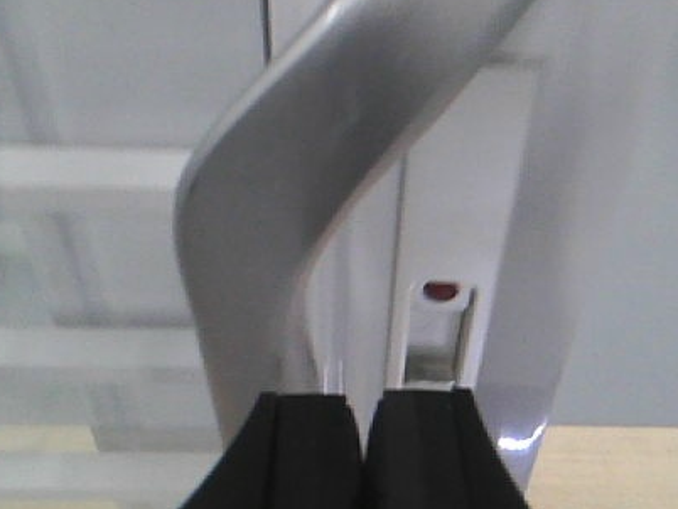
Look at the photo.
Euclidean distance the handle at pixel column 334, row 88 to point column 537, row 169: 0.12 metres
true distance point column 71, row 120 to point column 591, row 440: 1.20 metres
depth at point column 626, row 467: 1.25 metres
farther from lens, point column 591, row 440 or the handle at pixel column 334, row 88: Point column 591, row 440
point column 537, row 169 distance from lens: 0.25 metres
